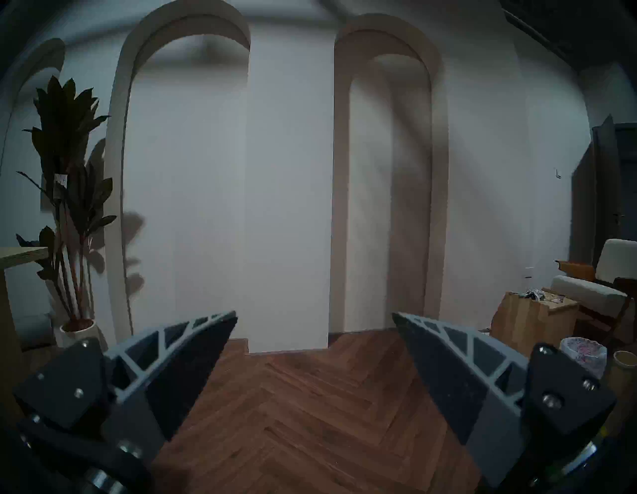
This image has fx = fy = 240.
From where this photo was taken, how far away is the point at 436,184? Tell me briefly. It's roughly 1.65 meters from the lens.
Tell me how far into the scene the point at 499,196 sits, measured from the camera. Tell me briefly. Roughly 1.63 meters.
How far away does the point at 329,16 sit from the point where this was shot? Tell me briefly. Depth: 1.29 meters.
